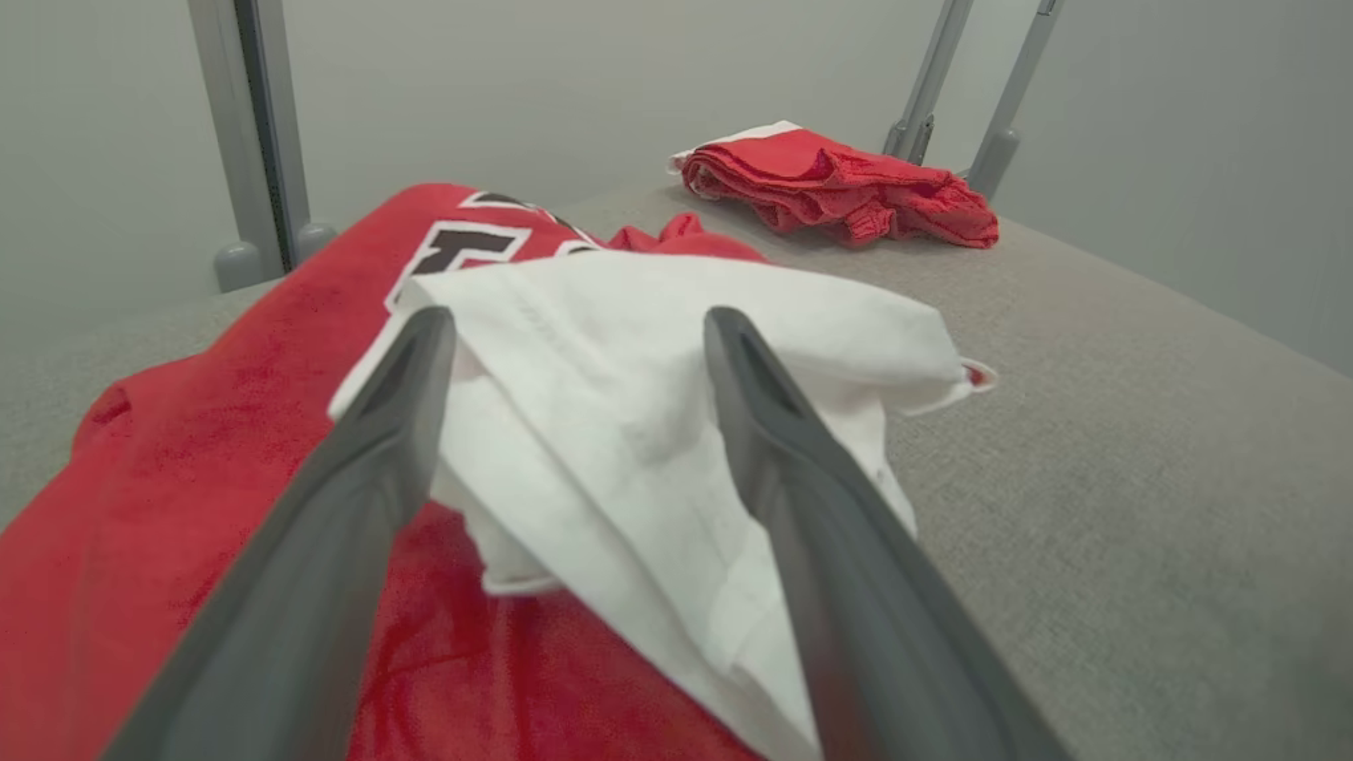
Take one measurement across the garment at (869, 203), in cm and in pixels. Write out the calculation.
Real span ≈ 20.2 cm
Edges: (695, 150), (995, 241)
Span in the image = √((995 − 695)² + (241 − 150)²) = 313 px
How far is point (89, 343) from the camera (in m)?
0.274
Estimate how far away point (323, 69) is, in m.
0.544
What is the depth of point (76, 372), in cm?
25.5
